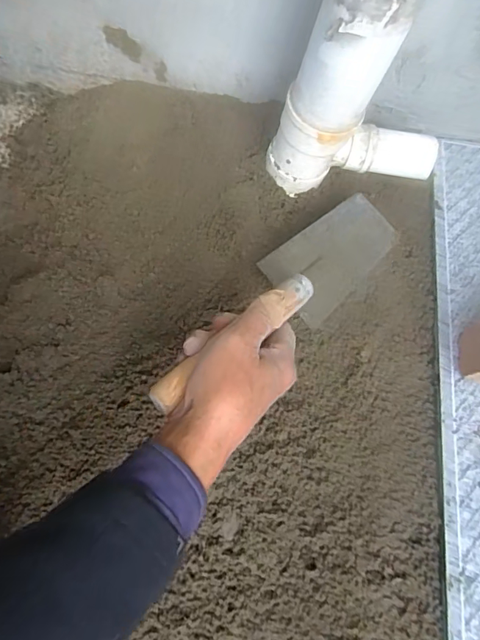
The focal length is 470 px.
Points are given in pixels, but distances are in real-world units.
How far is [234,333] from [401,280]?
0.950ft

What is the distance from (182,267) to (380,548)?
0.343 meters

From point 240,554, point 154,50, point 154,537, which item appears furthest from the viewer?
point 154,50

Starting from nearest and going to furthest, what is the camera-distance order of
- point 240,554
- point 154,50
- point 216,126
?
point 240,554, point 154,50, point 216,126

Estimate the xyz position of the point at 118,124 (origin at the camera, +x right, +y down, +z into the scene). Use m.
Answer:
(-0.156, -0.253, 0.568)

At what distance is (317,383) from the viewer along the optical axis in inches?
20.77

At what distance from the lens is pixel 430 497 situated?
0.506 metres

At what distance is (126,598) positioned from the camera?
277 millimetres

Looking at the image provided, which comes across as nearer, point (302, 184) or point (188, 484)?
point (188, 484)

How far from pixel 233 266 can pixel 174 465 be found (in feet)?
0.911

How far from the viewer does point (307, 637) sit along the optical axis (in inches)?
18.21

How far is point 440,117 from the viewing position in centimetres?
58.0

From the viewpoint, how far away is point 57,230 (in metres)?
0.529

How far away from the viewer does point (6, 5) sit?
19.16 inches

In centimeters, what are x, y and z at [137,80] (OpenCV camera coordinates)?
(-13.5, -31.7, 57.7)

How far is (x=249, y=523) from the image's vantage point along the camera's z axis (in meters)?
0.475

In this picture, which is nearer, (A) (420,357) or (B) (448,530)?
(B) (448,530)

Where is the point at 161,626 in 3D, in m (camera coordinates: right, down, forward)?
(-0.071, 0.261, 0.449)

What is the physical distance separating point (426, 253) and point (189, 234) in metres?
0.283

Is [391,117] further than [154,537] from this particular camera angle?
Yes

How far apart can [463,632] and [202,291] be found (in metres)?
0.392

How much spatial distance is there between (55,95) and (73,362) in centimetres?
39.1

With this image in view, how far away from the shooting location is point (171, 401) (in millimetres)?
362
